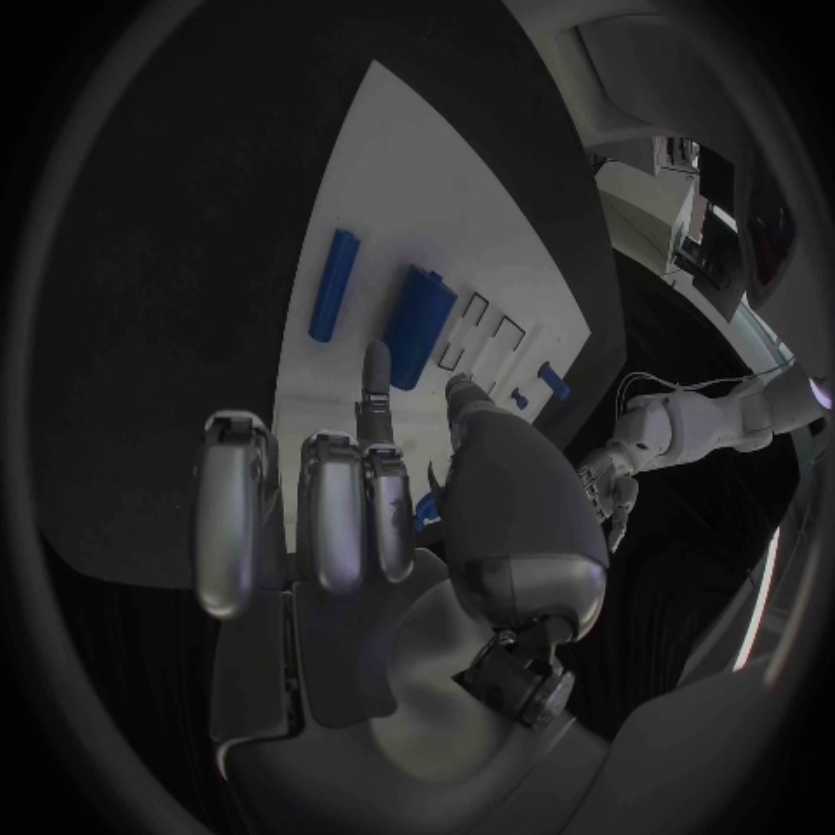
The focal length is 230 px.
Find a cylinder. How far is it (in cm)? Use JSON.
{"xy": [416, 324], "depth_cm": 13.2}
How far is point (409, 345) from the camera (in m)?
0.138
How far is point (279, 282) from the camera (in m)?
0.111
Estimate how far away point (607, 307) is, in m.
0.290
